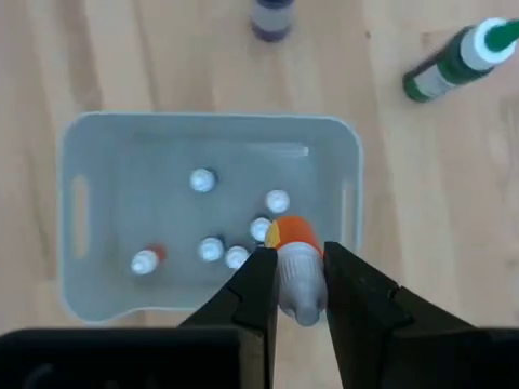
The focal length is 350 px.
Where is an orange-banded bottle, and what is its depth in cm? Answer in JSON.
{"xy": [291, 238], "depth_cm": 11.3}
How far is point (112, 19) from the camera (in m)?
0.297
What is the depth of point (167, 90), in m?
0.300
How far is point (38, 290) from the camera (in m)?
0.302
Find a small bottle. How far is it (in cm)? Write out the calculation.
Position in the image: (481, 48)
Edges: (454, 37), (483, 76)
Size in pixels = sqrt((483 - 454)^2 + (76 - 37)^2) = 49 px
Actual size: about 3.2 cm
Distance from the camera = focal length * actual size / size in pixels = 350 * 3.2 / 49 = 22.9 cm
